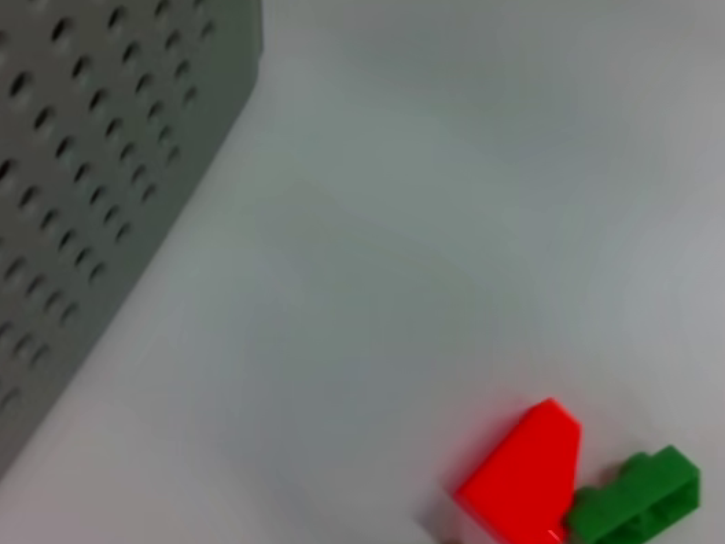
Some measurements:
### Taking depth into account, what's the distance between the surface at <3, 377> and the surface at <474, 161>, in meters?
Roughly 0.128 meters in a straight line.

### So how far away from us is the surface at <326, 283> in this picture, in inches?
8.4 inches.

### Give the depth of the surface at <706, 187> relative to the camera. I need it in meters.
Somewhere near 0.226 meters.

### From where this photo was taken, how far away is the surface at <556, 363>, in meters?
0.211 meters.

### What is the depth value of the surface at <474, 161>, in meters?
Its depth is about 0.225 meters.

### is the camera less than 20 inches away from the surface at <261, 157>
yes

